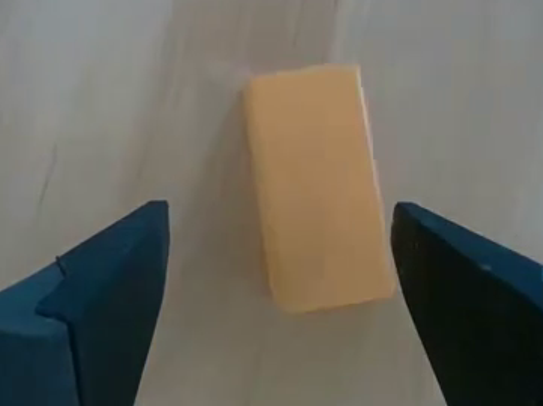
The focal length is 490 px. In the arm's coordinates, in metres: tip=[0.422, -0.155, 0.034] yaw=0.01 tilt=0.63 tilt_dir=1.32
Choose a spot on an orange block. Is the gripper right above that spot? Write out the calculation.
Orange block: pixel (316, 185)
Spot straight below the gripper: (256, 238)
Error right in the image ≈ 0.016 m
Error up in the image ≈ 0.014 m
Image right, in the arm's axes = (cos(yaw), sin(yaw)) = (cos(0.01), sin(0.01)) = (1.000, 0.010)
Image up, in the arm's axes = (-sin(yaw), cos(yaw)) = (-0.010, 1.000)
Move = error right × image right + error up × image up = 0.016 × (1.000, 0.010) + 0.014 × (-0.010, 1.000) = (0.016, 0.014) m
New position = tip + move = (0.422, -0.155) + (0.016, 0.014) = (0.438, -0.141) m
Length of the move = √(0.016² + 0.014²) = 0.021 m
Lined up (within 0.02 m)? 0.021 ≥ 0.02, so no
